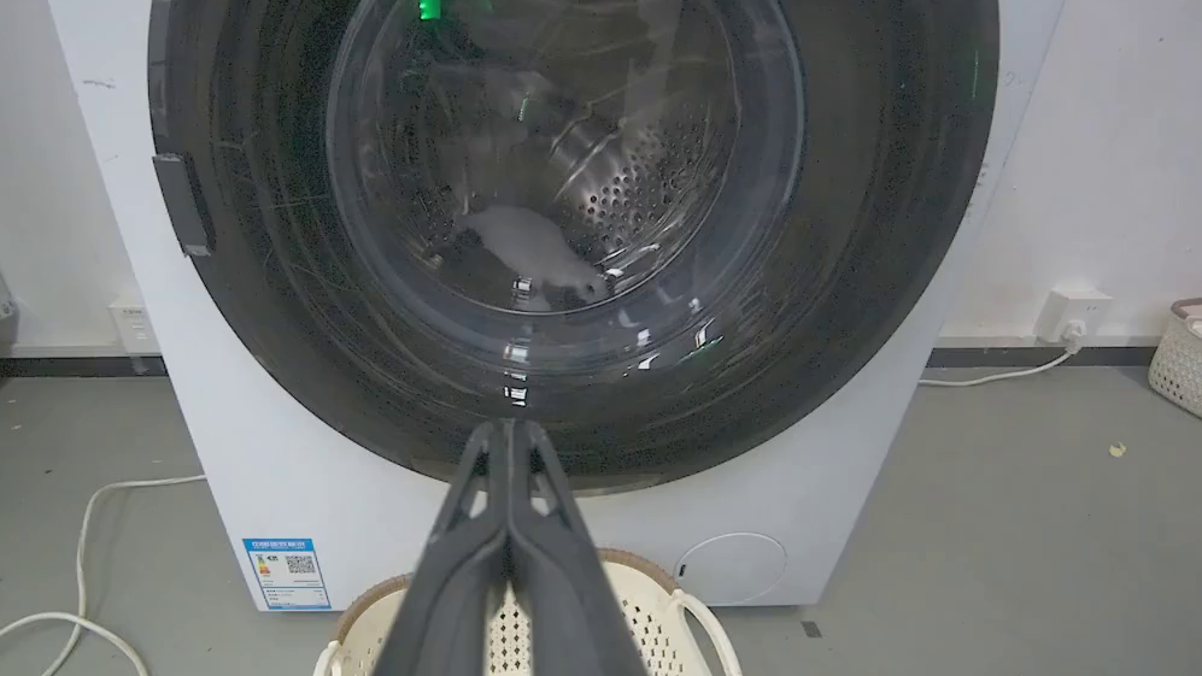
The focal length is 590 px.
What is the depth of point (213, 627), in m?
0.655
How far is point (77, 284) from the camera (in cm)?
102.4
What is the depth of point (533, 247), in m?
0.450
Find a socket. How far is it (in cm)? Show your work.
Location: (1076, 304)
Edge pixels: (1039, 315), (1103, 315)
Size in the image = 1103 - 1039 = 64 px
Actual size ≈ 10.5 cm
Depth = focal length · actual size / size in the image = 590 · 10.5 / 64 = 96.8 cm
